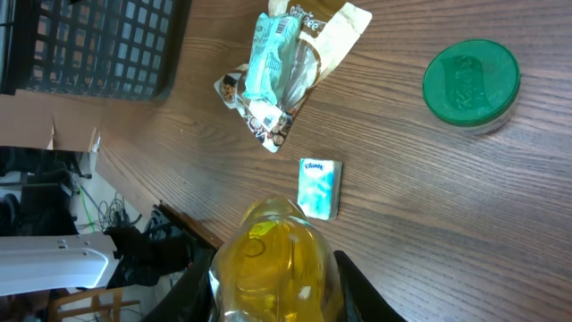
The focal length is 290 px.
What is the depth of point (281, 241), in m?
0.083
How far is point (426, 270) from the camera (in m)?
0.309
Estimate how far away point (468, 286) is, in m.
0.285
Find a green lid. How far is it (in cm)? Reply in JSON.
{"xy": [471, 80], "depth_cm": 22.1}
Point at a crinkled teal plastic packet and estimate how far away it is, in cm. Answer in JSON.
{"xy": [277, 32], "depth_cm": 37.7}
